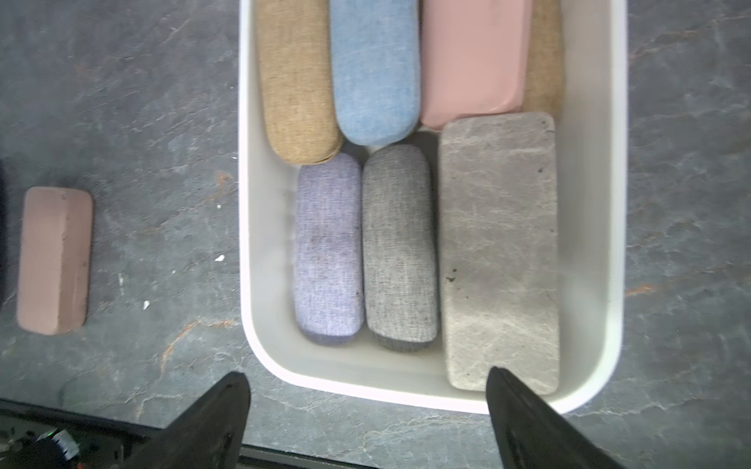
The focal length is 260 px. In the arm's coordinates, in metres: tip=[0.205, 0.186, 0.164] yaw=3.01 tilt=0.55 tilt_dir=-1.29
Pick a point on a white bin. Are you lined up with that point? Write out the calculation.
White bin: pixel (243, 243)
Going straight down, the gripper lands at: (405, 308)
Offset right in the image ~ -0.121 m
Offset up in the image ~ 0.047 m
Image right, in the arm's axes = (cos(yaw), sin(yaw)) = (cos(3.01), sin(3.01)) = (-0.991, 0.131)
Image up, in the arm's axes = (-sin(yaw), cos(yaw)) = (-0.131, -0.991)
Move = offset right * image right + offset up * image up = -0.121 * (-0.991, 0.131) + 0.047 * (-0.131, -0.991) = (0.114, -0.062) m
Target = tip + move = (0.205, 0.186) + (0.114, -0.062) = (0.319, 0.124) m
Distance to move = sqrt(0.114**2 + (-0.062)**2) = 0.130 m
Lined up (within 0.02 m)? 0.130 >= 0.02, so no
